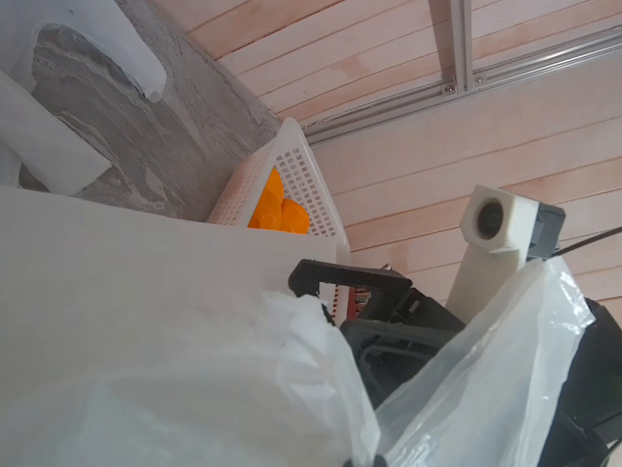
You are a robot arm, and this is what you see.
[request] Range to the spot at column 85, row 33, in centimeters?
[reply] 41.0 centimeters
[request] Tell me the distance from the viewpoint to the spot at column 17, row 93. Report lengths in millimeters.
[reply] 324 millimeters
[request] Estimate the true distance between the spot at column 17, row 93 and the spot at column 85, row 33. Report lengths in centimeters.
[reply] 11.6 centimeters
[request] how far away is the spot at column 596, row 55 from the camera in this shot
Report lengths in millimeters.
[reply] 681 millimeters
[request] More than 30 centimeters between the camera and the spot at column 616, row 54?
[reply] yep
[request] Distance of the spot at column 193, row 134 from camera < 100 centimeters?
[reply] yep
